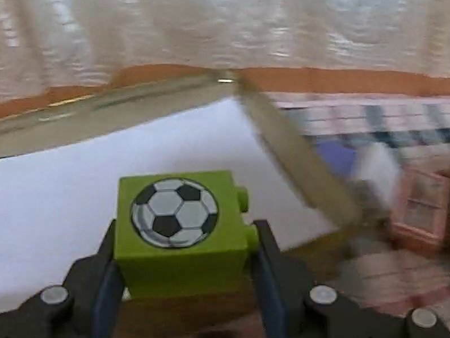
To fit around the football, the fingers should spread 0.026 metres.
